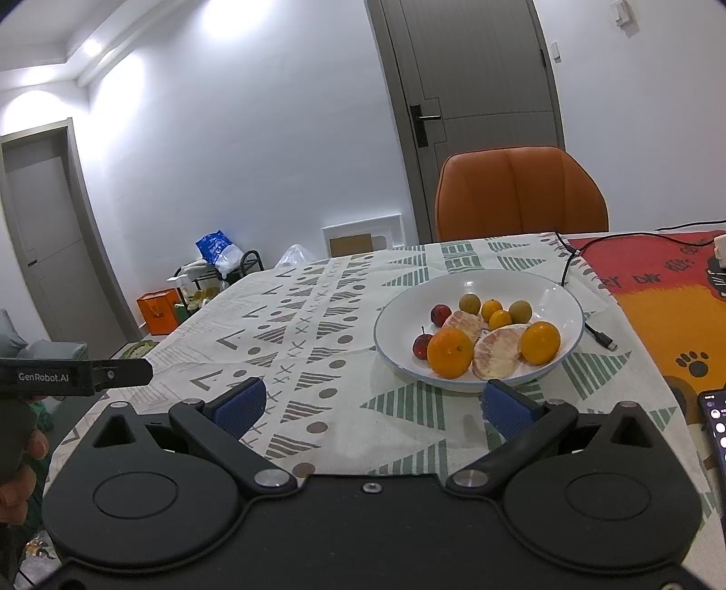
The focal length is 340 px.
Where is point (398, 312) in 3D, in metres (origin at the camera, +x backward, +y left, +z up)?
(-0.367, -0.028, -0.014)

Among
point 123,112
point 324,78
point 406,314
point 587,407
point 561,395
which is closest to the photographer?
point 587,407

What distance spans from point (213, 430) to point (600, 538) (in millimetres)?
84

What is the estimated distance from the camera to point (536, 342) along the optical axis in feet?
0.864

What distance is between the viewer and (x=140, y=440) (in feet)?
0.197

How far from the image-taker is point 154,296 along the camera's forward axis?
2222 millimetres

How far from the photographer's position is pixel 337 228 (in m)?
1.876

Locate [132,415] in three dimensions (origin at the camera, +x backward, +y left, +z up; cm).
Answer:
(-7.1, 6.5, -3.1)

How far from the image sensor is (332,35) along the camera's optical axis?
1408 mm

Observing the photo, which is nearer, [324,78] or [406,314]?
[406,314]

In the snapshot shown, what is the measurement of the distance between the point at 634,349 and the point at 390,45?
1792 mm

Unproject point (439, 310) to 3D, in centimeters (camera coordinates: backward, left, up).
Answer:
(-36.4, -7.3, -1.2)

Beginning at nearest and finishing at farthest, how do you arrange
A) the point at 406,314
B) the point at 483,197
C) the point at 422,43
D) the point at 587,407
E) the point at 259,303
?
the point at 587,407 < the point at 406,314 < the point at 259,303 < the point at 483,197 < the point at 422,43

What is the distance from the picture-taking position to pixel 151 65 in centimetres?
154.6

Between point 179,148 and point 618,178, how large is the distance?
96.10 inches

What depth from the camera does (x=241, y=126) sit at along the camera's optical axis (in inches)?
67.51

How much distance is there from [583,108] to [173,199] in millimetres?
2485

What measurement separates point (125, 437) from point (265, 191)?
2.016 m

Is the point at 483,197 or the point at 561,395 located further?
the point at 483,197

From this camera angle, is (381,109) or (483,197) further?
(381,109)

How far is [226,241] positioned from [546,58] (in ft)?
7.145

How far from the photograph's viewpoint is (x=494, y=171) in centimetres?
80.6

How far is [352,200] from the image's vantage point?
1823mm
